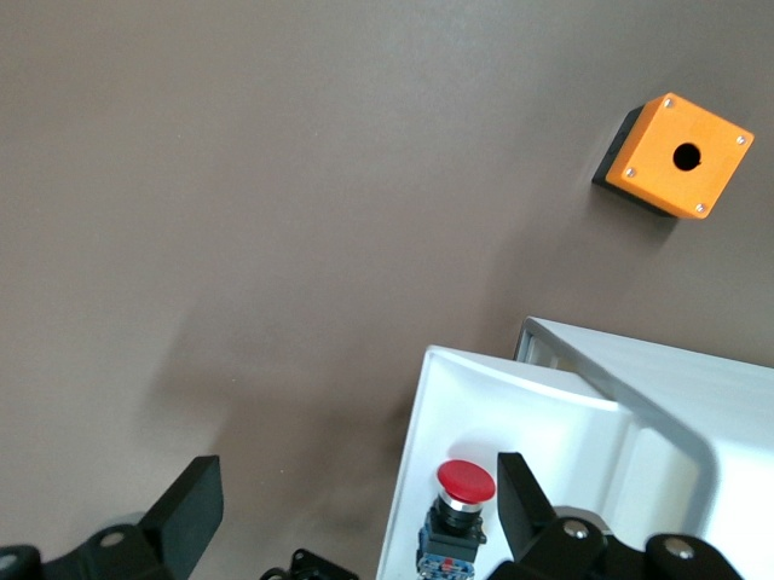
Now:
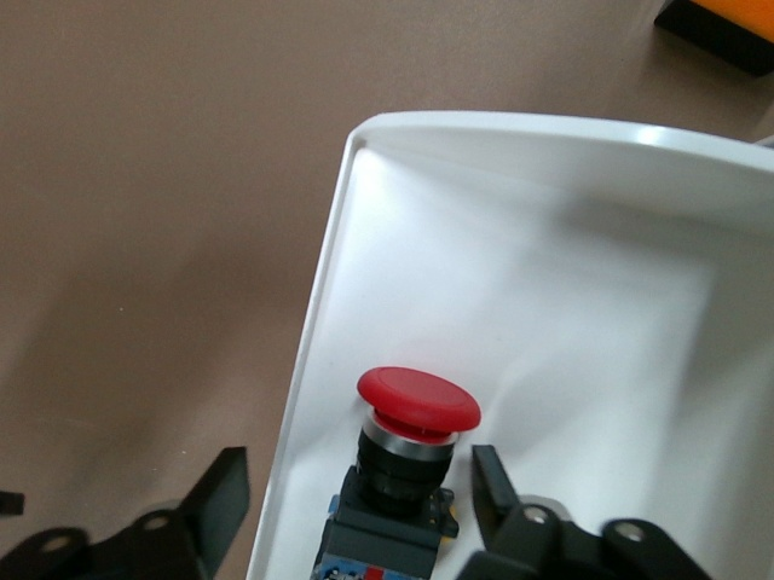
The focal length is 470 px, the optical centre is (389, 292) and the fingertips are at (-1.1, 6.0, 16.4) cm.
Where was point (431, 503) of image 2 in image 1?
[472, 527]
